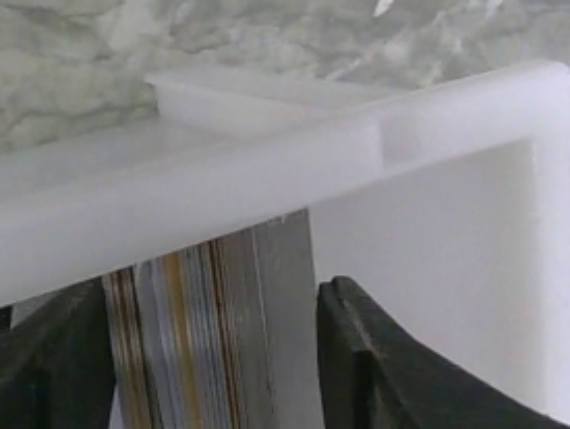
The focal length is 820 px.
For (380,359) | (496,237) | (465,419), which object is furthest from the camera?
(496,237)

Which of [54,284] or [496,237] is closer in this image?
[54,284]

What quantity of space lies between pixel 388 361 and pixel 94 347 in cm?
6.0

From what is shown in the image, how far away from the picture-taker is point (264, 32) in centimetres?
18.6

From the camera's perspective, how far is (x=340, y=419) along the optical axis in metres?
0.129

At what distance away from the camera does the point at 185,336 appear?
170 mm

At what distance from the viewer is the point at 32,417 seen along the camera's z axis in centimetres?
10.0

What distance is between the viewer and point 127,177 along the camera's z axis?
9.4 centimetres

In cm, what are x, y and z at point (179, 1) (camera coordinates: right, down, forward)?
(-2.3, -4.6, 17.4)

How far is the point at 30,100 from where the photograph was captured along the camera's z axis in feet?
0.531

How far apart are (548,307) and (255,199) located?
61 millimetres

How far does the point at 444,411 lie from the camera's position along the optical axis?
3.28 inches

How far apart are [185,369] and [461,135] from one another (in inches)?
3.31

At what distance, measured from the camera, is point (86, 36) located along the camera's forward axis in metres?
0.165

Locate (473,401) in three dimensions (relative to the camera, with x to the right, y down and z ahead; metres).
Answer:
(0.020, 0.020, 0.088)

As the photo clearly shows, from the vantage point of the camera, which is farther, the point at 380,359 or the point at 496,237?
the point at 496,237

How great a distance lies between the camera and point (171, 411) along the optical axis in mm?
173

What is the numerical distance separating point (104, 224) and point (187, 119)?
7.8 cm

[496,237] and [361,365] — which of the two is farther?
[496,237]

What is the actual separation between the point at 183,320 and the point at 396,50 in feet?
0.294

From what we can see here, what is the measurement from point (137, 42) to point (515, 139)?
0.085 meters

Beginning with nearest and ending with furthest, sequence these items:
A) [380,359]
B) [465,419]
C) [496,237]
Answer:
[465,419]
[380,359]
[496,237]

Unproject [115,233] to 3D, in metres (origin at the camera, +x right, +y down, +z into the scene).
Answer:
(-0.020, 0.002, 0.093)
